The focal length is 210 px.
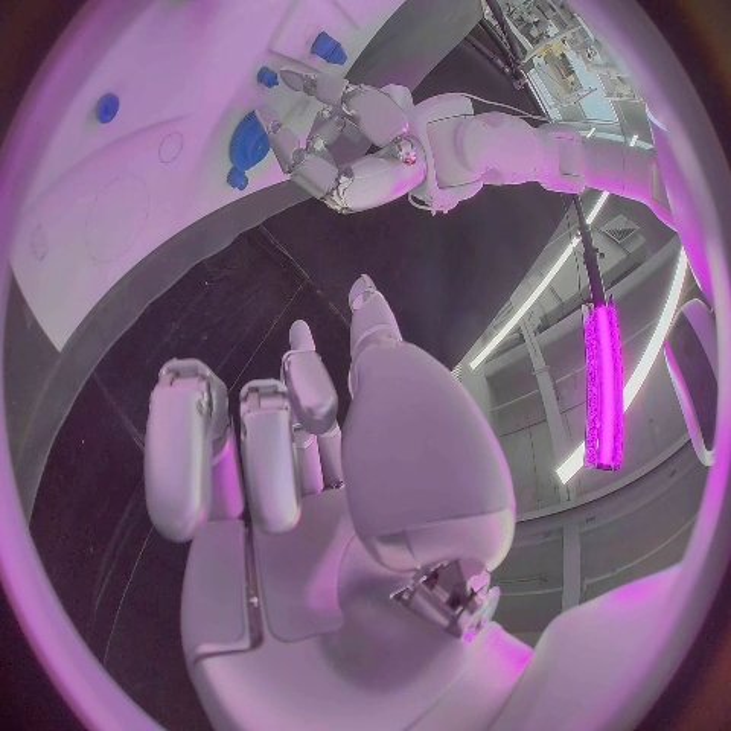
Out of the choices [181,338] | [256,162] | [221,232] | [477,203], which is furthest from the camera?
[477,203]

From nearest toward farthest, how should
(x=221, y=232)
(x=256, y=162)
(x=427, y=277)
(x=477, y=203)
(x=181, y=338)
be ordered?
1. (x=256, y=162)
2. (x=221, y=232)
3. (x=181, y=338)
4. (x=477, y=203)
5. (x=427, y=277)

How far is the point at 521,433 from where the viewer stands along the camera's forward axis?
2181 mm

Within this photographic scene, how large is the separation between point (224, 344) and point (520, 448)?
3.115m

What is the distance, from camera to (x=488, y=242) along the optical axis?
2.590 feet

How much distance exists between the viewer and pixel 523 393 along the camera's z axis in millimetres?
2370

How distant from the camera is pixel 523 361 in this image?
8.406ft

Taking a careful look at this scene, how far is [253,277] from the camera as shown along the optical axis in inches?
29.42

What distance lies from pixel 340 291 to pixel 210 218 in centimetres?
78.4

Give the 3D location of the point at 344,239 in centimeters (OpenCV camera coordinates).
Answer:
(-5.8, -43.3, 83.2)

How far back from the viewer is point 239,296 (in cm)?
70.5

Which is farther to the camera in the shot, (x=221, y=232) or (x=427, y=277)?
(x=427, y=277)

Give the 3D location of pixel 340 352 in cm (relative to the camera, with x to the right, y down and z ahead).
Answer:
(-8.6, -4.6, 99.0)

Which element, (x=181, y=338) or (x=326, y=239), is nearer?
(x=181, y=338)

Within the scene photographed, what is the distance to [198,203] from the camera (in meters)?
0.163

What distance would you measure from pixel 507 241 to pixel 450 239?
0.310 meters

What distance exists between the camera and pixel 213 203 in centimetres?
18.6

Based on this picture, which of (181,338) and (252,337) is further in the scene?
(252,337)

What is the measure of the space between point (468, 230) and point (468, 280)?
0.685 ft

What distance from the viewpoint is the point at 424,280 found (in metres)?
0.928

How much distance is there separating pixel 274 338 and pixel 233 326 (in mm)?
171

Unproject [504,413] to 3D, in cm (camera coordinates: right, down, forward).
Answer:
(211.4, 56.6, 250.3)

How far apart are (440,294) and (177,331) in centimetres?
112.6
